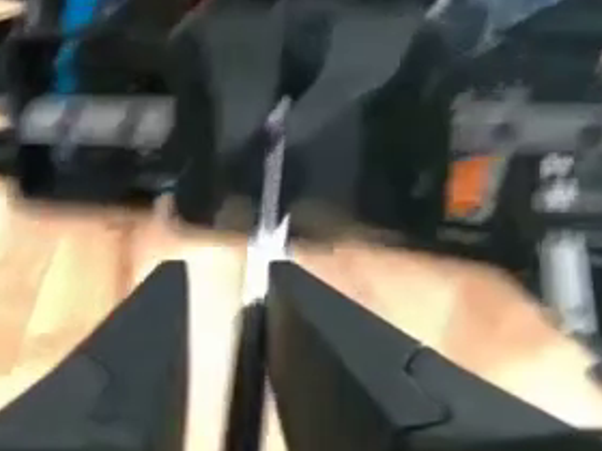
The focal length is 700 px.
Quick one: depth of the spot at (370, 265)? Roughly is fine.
60cm.
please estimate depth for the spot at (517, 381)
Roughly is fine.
48cm.
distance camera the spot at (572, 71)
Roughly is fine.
20cm.
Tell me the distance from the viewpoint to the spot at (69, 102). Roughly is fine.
20cm.
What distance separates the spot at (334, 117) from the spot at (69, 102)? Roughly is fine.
10cm.
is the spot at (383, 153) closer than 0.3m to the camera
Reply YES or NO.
YES.
